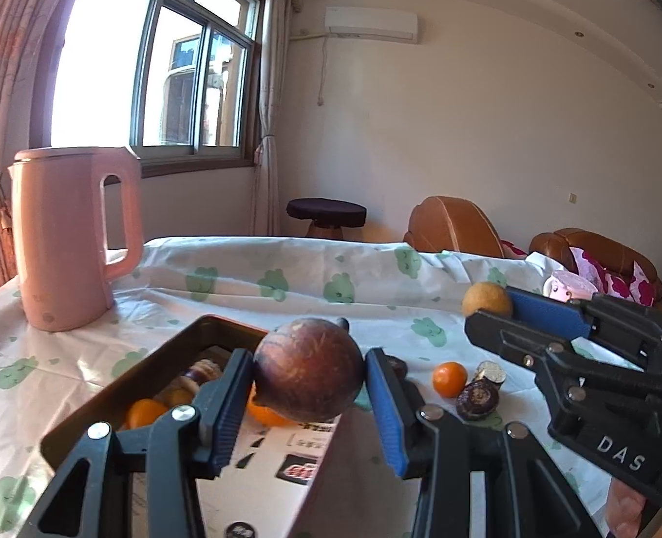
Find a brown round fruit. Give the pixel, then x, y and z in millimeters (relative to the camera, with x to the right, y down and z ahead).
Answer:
(310, 376), at (-7, 38, 102)

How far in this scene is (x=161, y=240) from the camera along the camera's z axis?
411 millimetres

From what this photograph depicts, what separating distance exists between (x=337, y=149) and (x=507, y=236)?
169.6cm

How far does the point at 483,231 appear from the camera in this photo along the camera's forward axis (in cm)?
131.7

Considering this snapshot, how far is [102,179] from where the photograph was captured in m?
0.263

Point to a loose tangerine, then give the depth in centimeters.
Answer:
(449, 379), 24.6 centimeters

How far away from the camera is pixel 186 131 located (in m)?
1.520

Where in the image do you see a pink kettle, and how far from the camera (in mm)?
(73,235), 243 mm

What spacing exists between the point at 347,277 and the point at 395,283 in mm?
74

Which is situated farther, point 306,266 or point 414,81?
point 414,81

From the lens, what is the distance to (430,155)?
227.6 cm

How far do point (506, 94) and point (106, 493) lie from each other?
9.717 feet

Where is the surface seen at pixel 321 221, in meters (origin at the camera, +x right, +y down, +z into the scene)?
(-0.064, -0.337, 2.111)

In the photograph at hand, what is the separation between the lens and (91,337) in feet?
0.811

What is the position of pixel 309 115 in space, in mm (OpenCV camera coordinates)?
(-170, -1341, 2343)

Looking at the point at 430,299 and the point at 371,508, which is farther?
the point at 430,299

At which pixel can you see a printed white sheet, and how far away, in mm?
[268,473], 161 mm

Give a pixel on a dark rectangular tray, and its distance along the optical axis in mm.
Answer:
(156, 354), 195 mm

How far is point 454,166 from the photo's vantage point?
89.26 inches

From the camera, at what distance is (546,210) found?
219.1cm

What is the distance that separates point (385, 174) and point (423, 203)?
2.244 ft

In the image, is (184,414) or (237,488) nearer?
(184,414)
